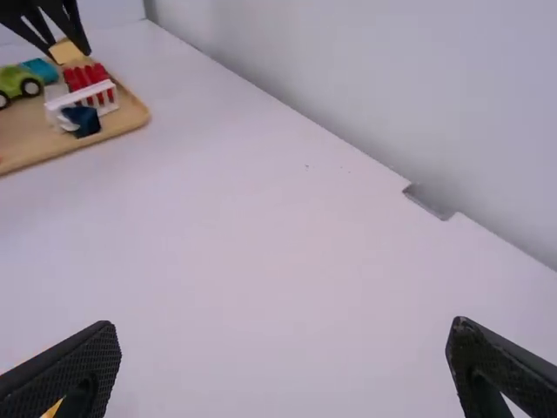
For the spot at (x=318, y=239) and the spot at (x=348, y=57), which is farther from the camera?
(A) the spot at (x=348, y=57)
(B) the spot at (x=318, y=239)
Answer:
A
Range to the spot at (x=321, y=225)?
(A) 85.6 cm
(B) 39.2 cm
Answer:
B
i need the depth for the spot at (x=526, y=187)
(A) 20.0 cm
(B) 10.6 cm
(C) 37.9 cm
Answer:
C
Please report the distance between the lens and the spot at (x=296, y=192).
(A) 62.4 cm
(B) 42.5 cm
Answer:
B
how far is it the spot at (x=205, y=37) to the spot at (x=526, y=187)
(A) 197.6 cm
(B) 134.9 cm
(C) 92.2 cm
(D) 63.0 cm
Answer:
D
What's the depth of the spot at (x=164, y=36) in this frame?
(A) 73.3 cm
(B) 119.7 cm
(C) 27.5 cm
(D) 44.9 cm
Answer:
A
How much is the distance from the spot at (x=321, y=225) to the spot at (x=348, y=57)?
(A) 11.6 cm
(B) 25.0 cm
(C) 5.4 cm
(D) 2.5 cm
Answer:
B
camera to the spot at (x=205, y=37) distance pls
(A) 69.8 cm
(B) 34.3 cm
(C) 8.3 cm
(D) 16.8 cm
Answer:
A
